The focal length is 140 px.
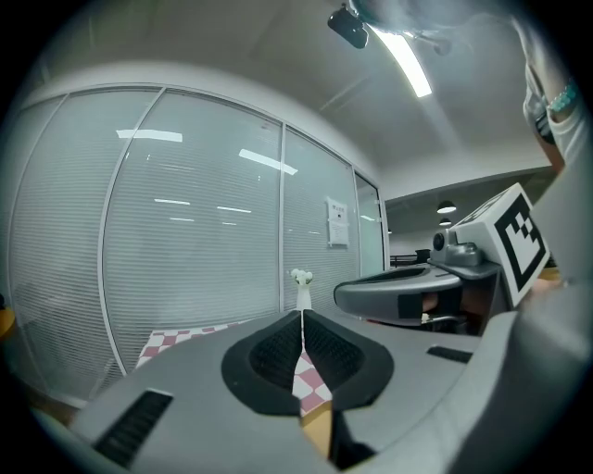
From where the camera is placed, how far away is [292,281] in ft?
3.319

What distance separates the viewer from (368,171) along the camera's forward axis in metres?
2.055

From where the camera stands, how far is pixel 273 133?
1.056 meters

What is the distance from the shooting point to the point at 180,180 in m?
0.631

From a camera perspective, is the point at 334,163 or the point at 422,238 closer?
the point at 334,163

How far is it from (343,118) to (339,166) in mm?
1060

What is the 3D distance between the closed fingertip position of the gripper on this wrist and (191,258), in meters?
0.797

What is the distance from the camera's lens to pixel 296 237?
1.075 m

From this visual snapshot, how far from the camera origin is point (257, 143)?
3.123ft

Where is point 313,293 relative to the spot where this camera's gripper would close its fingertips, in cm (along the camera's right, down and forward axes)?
(12.9, 40.8, 101.2)

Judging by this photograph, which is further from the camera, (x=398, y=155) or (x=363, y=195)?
(x=398, y=155)

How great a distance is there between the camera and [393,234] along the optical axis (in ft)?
15.481

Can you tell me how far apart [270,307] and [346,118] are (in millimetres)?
2747

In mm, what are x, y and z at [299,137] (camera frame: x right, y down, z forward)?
(24, -1025, 1233)

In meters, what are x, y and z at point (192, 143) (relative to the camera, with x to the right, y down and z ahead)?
(-0.677, -0.616, 0.667)

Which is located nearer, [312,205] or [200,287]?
[200,287]

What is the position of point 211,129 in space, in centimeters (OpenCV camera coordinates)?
(-60.4, -77.3, 74.2)

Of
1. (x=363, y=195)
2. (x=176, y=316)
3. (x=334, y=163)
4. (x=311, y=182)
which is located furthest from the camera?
(x=363, y=195)

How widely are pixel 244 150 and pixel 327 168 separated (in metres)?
0.902

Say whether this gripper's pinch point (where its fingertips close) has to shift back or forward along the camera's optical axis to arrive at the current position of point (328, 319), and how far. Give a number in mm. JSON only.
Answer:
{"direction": "back", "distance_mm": 23}

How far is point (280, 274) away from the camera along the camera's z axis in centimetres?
94.5

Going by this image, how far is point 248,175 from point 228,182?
159 mm

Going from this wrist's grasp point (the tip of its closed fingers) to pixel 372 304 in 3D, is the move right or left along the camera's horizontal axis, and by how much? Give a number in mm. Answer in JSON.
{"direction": "right", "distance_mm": 50}

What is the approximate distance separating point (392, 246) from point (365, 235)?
12.895 feet

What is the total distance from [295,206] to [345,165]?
3.665ft

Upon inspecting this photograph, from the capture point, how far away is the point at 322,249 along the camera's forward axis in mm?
1238

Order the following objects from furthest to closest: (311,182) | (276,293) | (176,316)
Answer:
(311,182) → (276,293) → (176,316)
